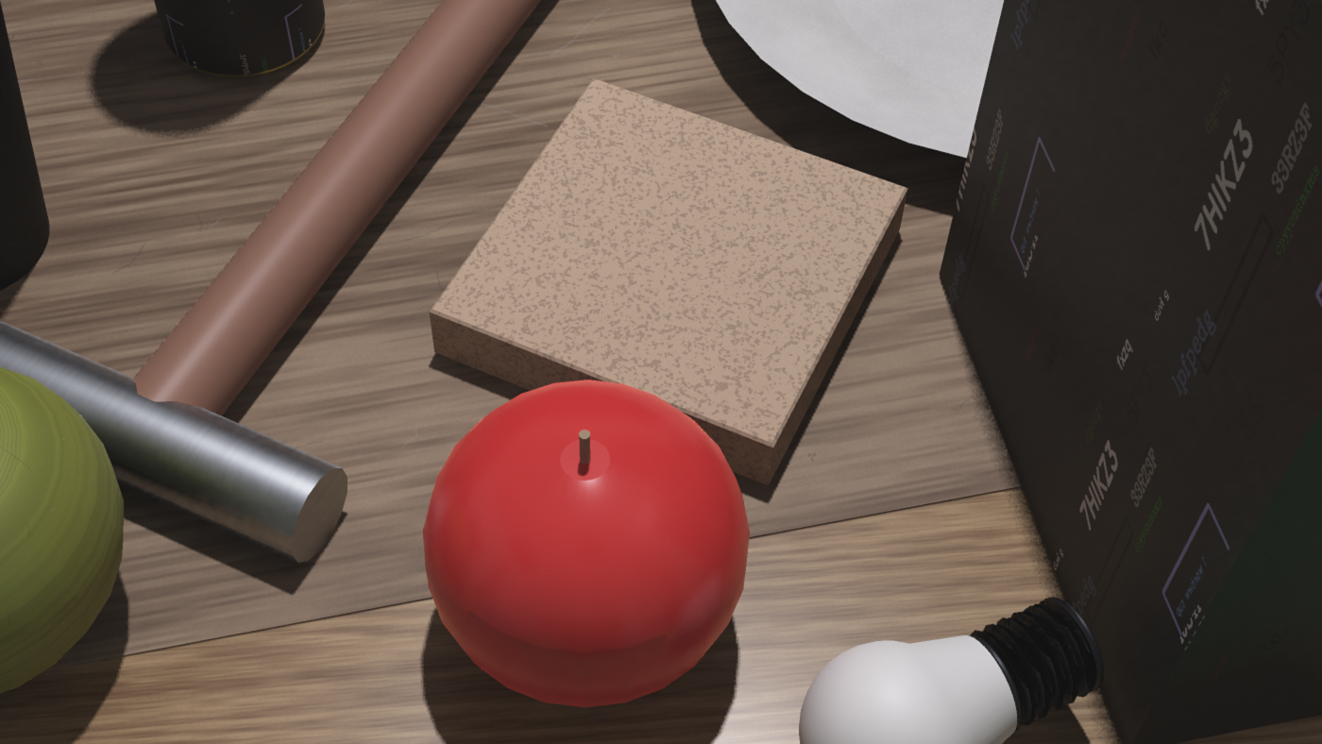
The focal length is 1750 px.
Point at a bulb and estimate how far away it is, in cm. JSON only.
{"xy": [956, 683], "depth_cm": 40.8}
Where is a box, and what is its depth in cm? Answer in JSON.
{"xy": [674, 269], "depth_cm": 50.1}
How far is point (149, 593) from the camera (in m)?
0.46
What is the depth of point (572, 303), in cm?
49.3
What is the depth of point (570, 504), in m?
0.39
